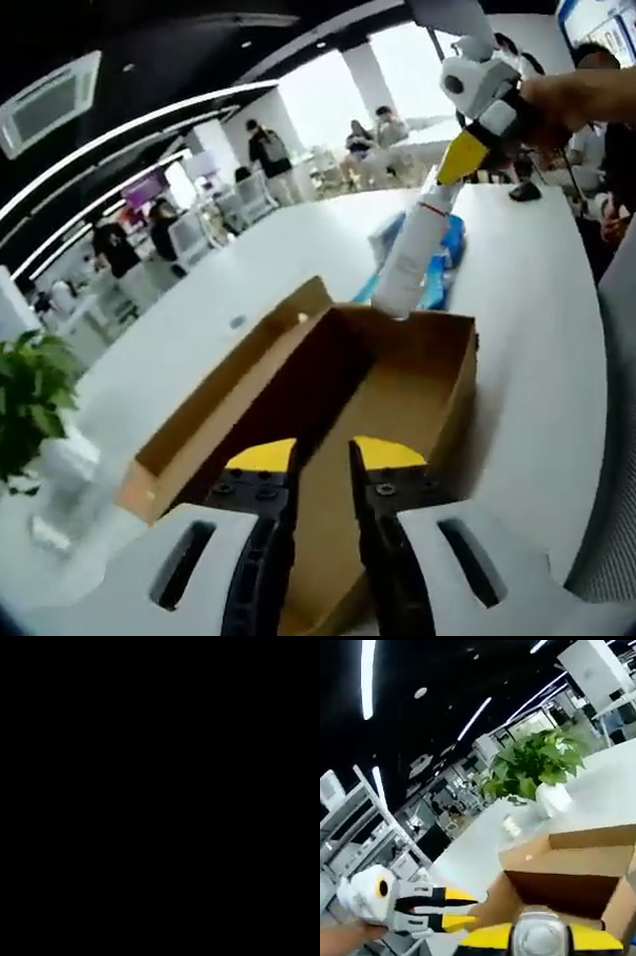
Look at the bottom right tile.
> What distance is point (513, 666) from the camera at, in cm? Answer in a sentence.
Seen from the camera, point (513, 666) lies at a depth of 431.9 cm.
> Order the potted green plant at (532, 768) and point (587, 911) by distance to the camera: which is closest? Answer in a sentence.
Out of the potted green plant at (532, 768) and point (587, 911), closest to the camera is point (587, 911).
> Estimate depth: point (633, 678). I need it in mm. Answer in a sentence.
The camera sees point (633, 678) at a depth of 3740 mm.
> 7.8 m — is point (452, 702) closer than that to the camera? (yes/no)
yes
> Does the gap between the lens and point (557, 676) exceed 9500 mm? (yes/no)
no
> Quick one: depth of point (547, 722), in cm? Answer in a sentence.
Along the camera's viewing axis, point (547, 722) is 584.7 cm out.
